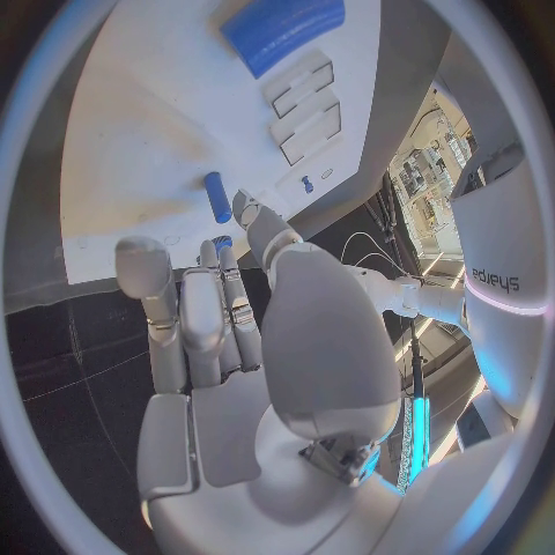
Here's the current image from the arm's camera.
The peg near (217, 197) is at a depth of 12.4 cm.
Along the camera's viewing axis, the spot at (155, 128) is 7.0 cm out.
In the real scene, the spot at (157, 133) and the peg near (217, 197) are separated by 6.5 cm, point to point.
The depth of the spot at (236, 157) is 13.6 cm.
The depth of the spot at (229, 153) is 12.7 cm.
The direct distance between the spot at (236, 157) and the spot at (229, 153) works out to 1.1 cm.
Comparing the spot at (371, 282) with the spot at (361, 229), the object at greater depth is the spot at (361, 229).
